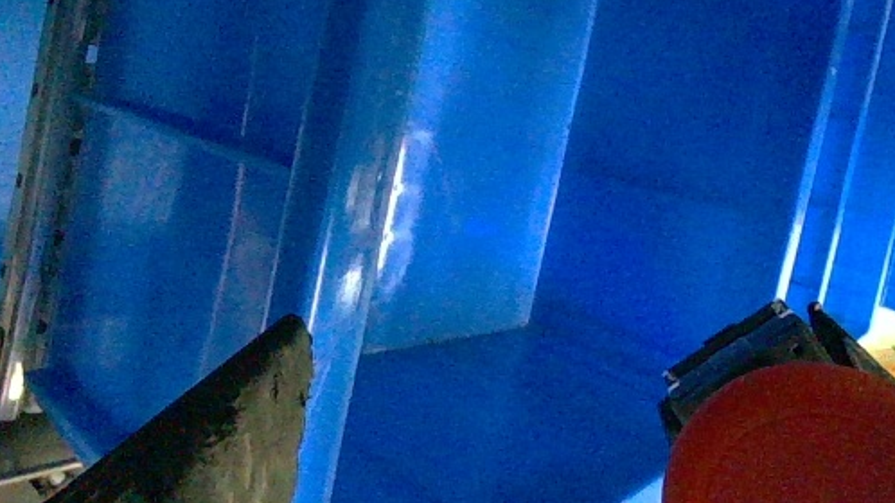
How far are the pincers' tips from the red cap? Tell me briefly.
About 3.6 centimeters straight-line.
